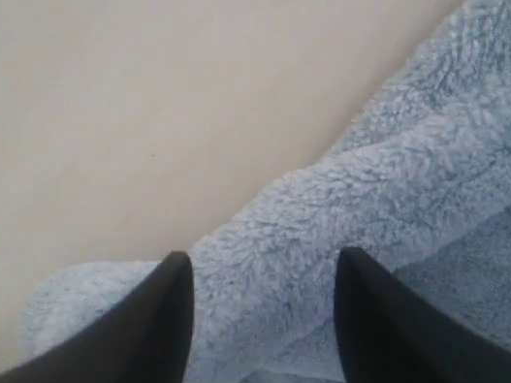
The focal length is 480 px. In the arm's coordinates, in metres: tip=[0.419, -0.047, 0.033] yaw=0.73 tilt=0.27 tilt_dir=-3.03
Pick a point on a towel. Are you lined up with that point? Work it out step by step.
Towel: at (450, 178)
Spot straight below the gripper: (286, 270)
Error right in the image ≈ 0.044 m
Error up in the image ≈ 0.029 m
Image right, in the arm's axes = (cos(yaw), sin(yaw)) = (cos(0.73), sin(0.73)) = (0.745, 0.667)
Image up, in the arm's axes = (-sin(yaw), cos(yaw)) = (-0.667, 0.745)
Move = error right × image right + error up × image up = 0.044 × (0.745, 0.667) + 0.029 × (-0.667, 0.745) = (0.013, 0.051) m
New position = tip + move = (0.419, -0.047) + (0.013, 0.051) = (0.432, 0.004) m
Distance to move = √(0.013² + 0.051²) = 0.053 m
Lined up (within 0.02 m)? 0.053 ≥ 0.02, so no
